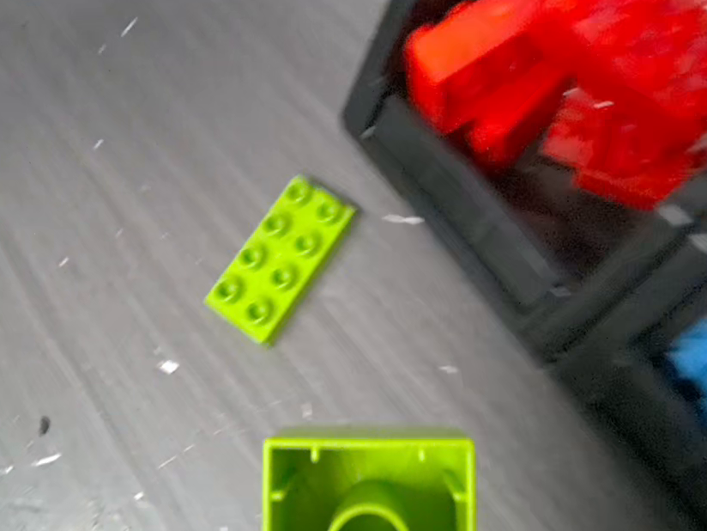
the spot at <639, 164> z distance from camera ... 0.196 m
the spot at <439, 36> z distance from camera ... 0.194 m
the spot at <192, 499> z distance from camera ... 0.219 m
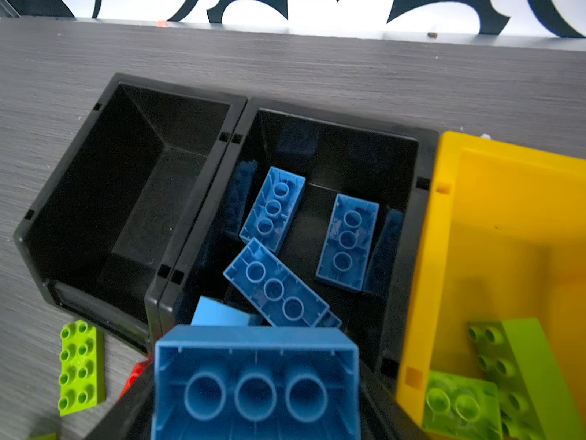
the spot at <468, 87> z distance from camera ... 0.273 m
the spot at <41, 150> z distance from camera ... 0.265 m
the spot at <55, 35> z distance from camera ... 0.340 m
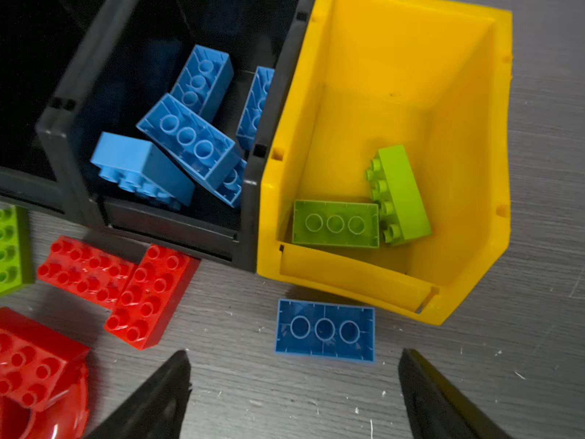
the spot at <80, 82> z distance from camera ... 0.144 m
the spot at <346, 357> z distance from camera ... 0.154 m
the spot at <75, 64> z distance from camera ... 0.149 m
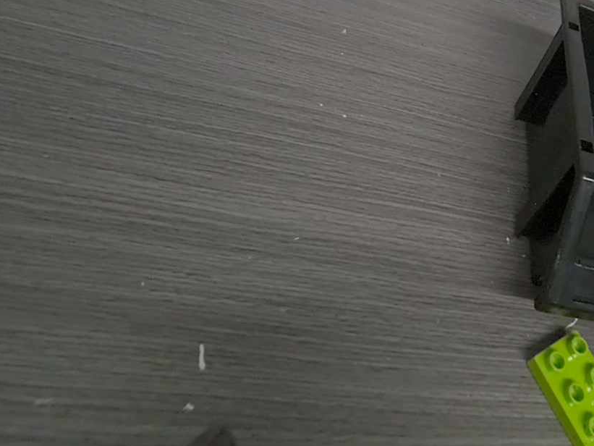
the spot at <364, 148> z distance from camera ... 0.290 m
the spot at <503, 48> z distance from camera ... 0.352 m
the spot at <139, 116> z distance from camera ... 0.291 m
